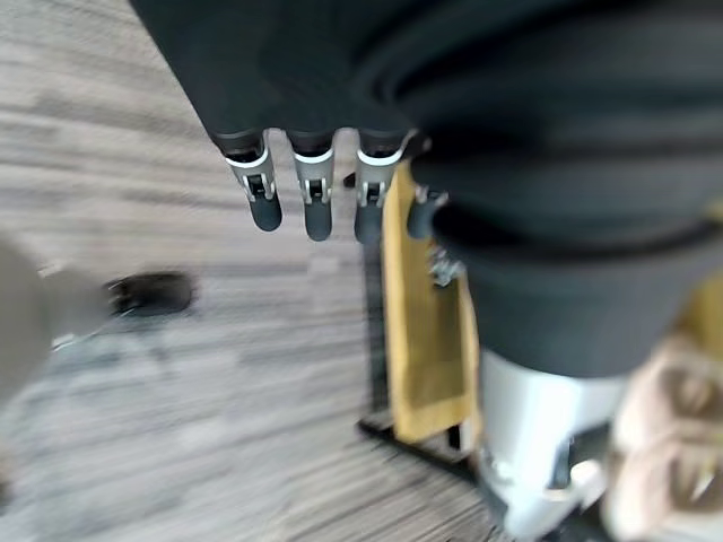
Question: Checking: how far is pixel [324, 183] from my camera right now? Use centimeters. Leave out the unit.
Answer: 15.9

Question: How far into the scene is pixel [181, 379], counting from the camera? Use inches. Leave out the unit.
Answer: 23.3

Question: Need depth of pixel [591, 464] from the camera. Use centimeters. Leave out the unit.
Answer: 12.9

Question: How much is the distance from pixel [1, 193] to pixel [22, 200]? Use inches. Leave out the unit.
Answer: 0.9

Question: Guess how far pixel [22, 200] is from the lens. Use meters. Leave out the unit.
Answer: 0.485

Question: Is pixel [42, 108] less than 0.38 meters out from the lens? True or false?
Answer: false

